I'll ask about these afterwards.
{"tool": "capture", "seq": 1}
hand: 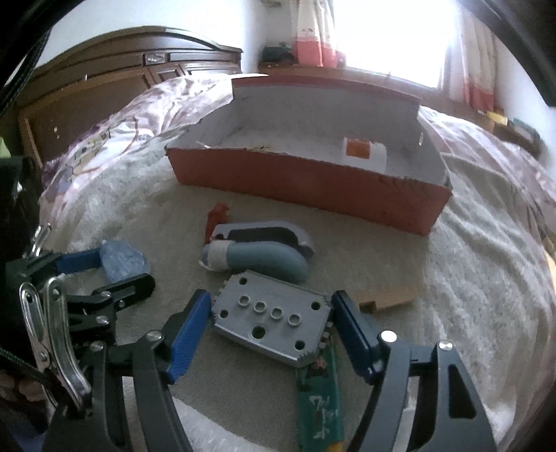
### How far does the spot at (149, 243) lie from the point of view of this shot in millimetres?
Somewhere near 175 mm.

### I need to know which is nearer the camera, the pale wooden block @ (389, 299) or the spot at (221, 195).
Should be the pale wooden block @ (389, 299).

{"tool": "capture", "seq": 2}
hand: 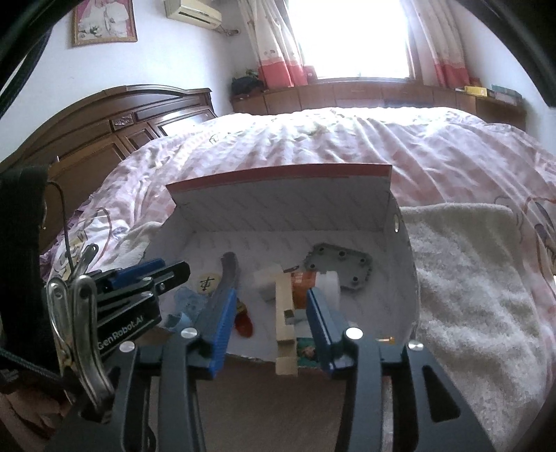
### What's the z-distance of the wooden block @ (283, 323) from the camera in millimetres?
I'd estimate 126 mm.

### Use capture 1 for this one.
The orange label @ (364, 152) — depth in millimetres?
Close to 173 mm.

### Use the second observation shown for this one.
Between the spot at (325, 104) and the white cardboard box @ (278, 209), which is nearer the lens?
Going with the white cardboard box @ (278, 209).

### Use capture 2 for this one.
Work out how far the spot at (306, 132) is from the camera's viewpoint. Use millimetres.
About 463 mm.

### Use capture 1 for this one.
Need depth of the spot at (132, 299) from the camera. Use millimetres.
The spot at (132, 299) sits about 119 mm away.

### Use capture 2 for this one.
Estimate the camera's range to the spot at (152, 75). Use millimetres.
Roughly 1035 mm.

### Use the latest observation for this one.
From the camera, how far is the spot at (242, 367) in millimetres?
Approximately 163 mm.

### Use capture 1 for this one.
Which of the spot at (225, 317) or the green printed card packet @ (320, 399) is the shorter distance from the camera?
The closer one is the green printed card packet @ (320, 399).

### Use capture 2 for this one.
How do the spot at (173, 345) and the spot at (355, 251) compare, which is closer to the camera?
Looks like the spot at (173, 345).

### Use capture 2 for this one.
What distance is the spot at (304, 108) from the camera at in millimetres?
Its depth is about 1927 mm.

